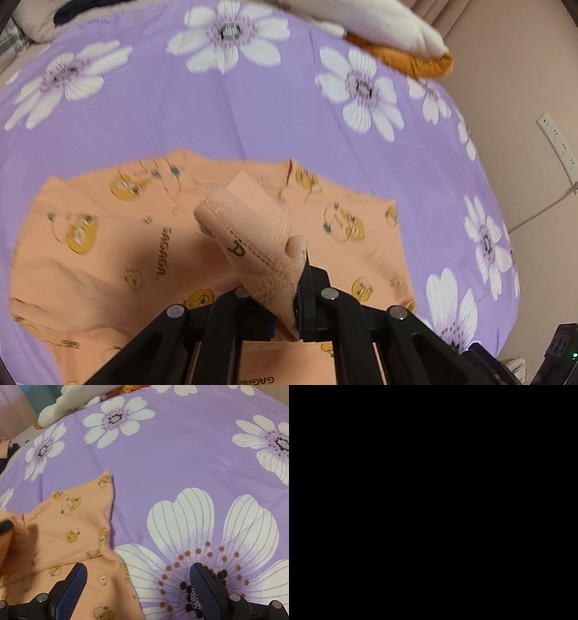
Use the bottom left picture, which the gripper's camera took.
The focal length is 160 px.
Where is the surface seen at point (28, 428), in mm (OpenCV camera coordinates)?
(-918, -631, 950)

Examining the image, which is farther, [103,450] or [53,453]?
[53,453]

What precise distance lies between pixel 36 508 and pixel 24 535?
87 mm

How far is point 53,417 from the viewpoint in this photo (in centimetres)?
67.8

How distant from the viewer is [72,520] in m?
0.242

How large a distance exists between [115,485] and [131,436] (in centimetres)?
16.8

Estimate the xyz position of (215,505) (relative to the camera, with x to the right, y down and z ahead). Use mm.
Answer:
(88, 3, 188)

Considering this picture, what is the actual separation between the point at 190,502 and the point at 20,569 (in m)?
0.304

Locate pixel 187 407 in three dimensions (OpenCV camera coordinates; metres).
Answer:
(0.125, -0.286, 0.406)

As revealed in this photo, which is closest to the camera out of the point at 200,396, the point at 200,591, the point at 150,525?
the point at 200,591

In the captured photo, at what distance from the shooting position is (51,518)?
264 mm

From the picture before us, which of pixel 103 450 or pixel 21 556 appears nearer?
pixel 21 556

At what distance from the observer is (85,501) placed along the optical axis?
257 mm

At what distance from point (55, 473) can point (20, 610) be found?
0.405 meters

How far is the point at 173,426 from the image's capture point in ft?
1.148

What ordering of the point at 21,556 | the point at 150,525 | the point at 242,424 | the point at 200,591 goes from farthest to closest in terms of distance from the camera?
1. the point at 242,424
2. the point at 21,556
3. the point at 150,525
4. the point at 200,591

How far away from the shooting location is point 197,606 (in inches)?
4.79

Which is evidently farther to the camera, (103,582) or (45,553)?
(45,553)

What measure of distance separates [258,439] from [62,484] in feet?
1.437

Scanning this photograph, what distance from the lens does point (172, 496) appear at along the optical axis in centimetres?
21.9

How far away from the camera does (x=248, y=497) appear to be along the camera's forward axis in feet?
0.588

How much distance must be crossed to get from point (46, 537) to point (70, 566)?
9.2 centimetres

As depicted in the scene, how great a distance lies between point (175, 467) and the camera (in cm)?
25.5
